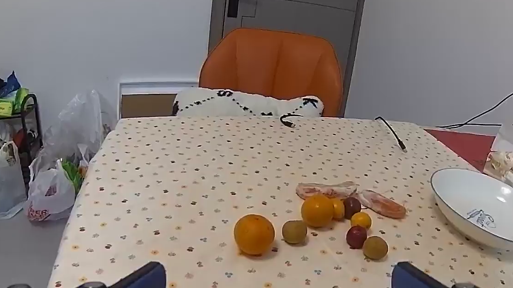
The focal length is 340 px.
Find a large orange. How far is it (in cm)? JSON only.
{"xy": [253, 234], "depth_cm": 33.3}
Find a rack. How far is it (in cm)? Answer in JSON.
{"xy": [37, 117], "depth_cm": 155.5}
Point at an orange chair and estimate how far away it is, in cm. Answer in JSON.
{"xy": [273, 72], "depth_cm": 113.9}
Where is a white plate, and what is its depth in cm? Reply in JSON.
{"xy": [488, 212], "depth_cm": 47.2}
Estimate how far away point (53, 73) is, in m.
1.500
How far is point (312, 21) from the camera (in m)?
1.816
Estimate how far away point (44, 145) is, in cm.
152.2
